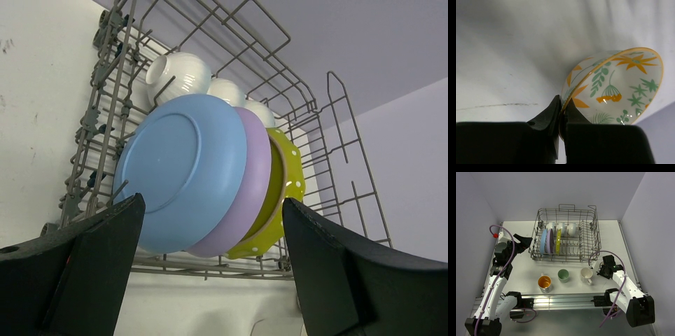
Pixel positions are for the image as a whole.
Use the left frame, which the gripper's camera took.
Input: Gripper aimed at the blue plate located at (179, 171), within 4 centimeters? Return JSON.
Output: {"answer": false}
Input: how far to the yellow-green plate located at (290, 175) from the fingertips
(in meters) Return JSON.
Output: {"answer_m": 0.195}
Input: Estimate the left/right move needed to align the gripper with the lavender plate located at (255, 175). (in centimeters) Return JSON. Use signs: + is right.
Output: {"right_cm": 3.7}
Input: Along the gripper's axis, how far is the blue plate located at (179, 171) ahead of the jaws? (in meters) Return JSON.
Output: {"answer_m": 0.095}
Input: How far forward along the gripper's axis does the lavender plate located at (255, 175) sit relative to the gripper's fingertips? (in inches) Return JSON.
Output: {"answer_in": 3.5}
